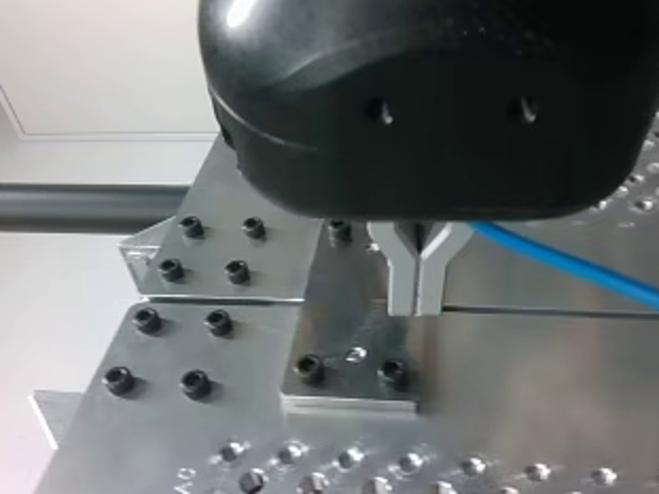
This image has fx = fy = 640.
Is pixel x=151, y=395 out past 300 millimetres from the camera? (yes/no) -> No
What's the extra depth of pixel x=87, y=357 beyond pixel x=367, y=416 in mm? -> Estimated 970 millimetres.
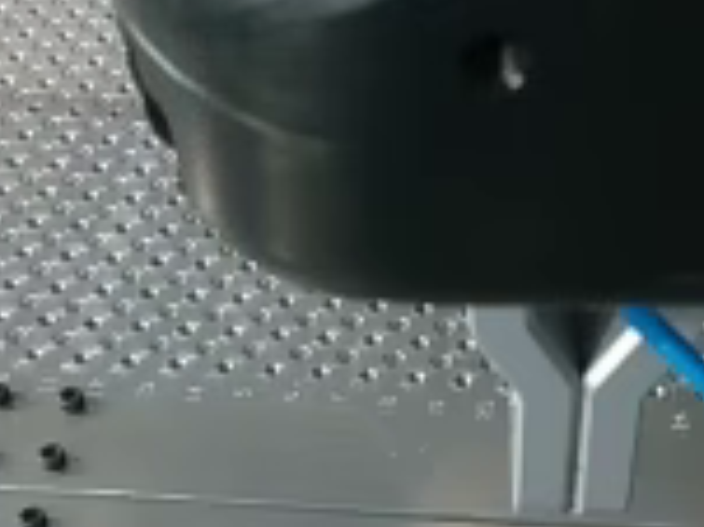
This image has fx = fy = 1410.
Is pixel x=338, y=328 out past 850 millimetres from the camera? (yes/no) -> No
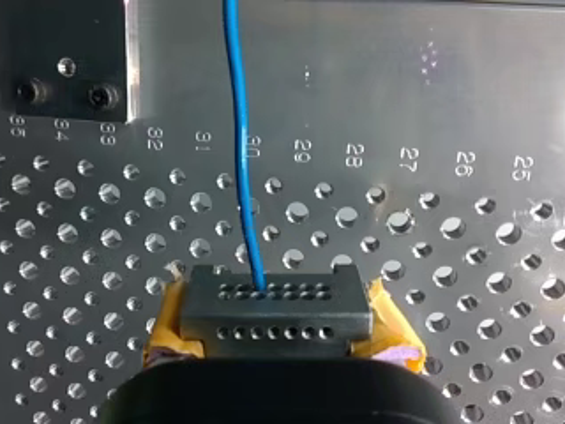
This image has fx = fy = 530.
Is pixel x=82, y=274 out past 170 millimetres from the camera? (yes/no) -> Yes
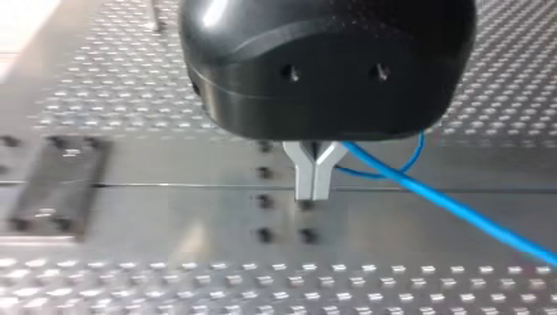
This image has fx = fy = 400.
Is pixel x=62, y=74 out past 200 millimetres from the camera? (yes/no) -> Yes
